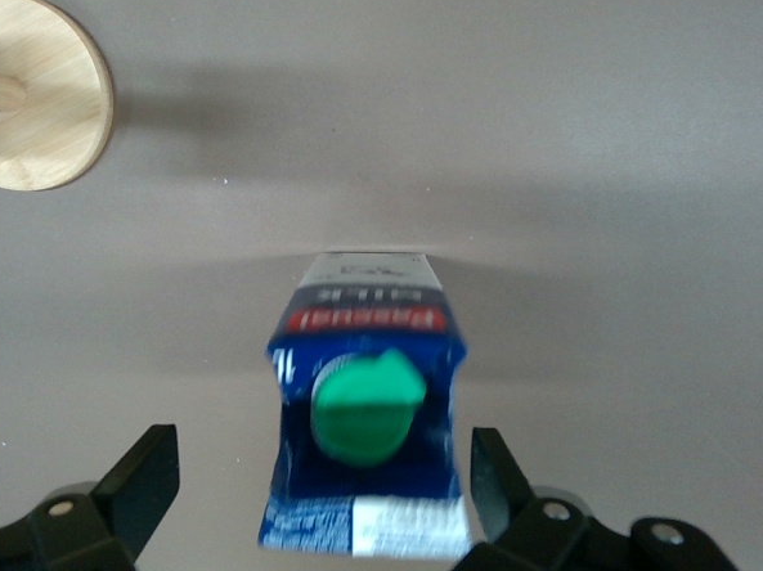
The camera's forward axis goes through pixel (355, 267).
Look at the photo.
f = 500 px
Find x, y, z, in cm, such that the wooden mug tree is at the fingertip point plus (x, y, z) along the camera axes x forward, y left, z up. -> [15.6, 20.3, 17.4]
